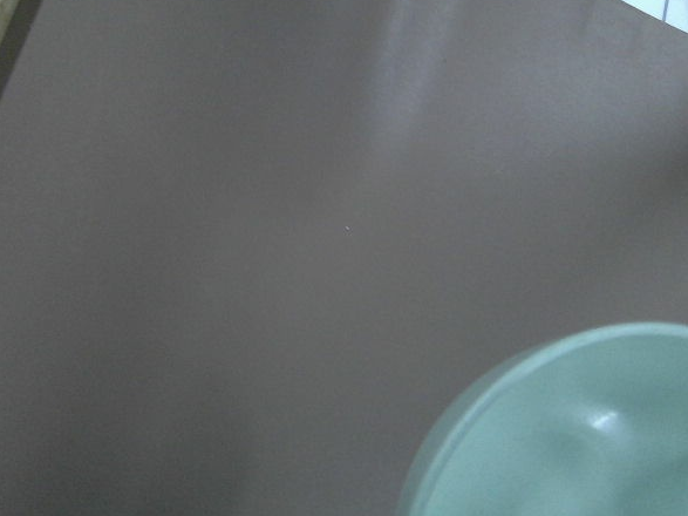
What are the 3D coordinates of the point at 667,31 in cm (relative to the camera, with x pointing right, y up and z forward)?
(25.3, 17.7, 42.2)

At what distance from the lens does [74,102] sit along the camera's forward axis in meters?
0.359

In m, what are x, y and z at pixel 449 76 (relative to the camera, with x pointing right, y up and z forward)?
(0.077, 0.131, 0.396)

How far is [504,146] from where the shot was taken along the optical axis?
40.4cm

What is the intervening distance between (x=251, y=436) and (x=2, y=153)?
0.814 ft

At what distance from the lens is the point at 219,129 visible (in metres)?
0.373

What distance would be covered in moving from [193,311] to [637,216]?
1.120 feet

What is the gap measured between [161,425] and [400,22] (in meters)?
0.326

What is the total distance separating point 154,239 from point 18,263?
0.086m

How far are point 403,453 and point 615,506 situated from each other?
0.219 meters

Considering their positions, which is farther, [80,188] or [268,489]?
[268,489]

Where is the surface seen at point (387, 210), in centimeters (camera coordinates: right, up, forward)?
(3.1, 3.4, 39.2)

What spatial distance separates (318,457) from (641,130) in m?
0.349

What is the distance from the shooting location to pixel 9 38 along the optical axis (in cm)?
35.3

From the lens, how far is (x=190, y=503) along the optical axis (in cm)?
37.6

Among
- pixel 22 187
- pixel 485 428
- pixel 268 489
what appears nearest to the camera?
pixel 485 428

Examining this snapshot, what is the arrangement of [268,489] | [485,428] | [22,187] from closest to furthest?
[485,428] < [22,187] < [268,489]

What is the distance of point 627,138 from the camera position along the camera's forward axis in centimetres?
41.9

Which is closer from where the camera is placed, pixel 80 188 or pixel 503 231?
pixel 80 188

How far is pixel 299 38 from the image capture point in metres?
0.380

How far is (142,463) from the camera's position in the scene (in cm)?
37.0

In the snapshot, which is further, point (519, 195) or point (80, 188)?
point (519, 195)

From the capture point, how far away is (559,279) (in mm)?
413
